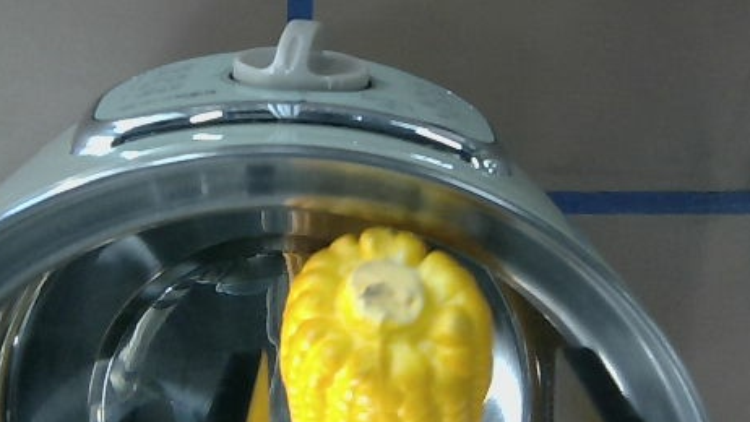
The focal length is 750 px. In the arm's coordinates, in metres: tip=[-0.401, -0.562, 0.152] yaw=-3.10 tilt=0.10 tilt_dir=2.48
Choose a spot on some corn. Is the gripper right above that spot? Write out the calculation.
Corn: pixel (387, 330)
Where the gripper would land: (407, 383)
Gap right in the picture: about -0.004 m
Gap up in the picture: about 0.010 m
Picture right, in the arm's axes = (cos(yaw), sin(yaw)) = (cos(-3.10), sin(-3.10)) = (-0.999, -0.042)
Picture up, in the arm's axes = (-sin(yaw), cos(yaw)) = (0.042, -0.999)
Move = gap right * picture right + gap up * picture up = -0.004 * (-0.999, -0.042) + 0.010 * (0.042, -0.999) = (0.004, -0.010) m
Target = tip + move = (-0.401, -0.562) + (0.004, -0.010) = (-0.397, -0.572) m
Length of the move = sqrt(0.004^2 + (-0.010)^2) = 0.011 m
Lined up (within 0.02 m)? 0.011 < 0.02, so yes
